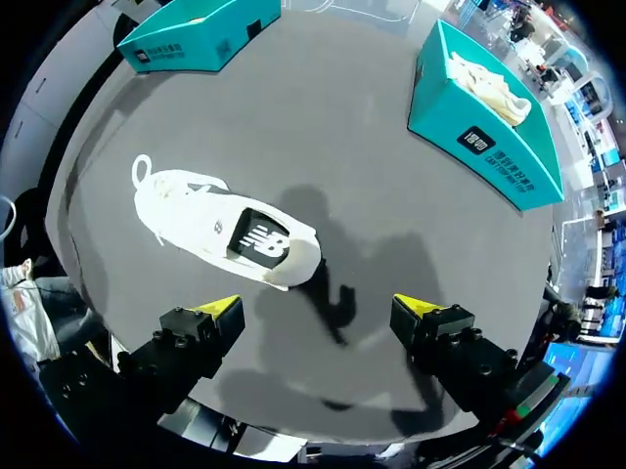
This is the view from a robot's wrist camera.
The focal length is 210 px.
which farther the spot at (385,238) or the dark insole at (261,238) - The spot at (385,238).
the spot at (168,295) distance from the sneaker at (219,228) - 7.5 in.
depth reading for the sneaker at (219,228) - 7.5 in.
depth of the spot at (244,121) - 11.8 in.
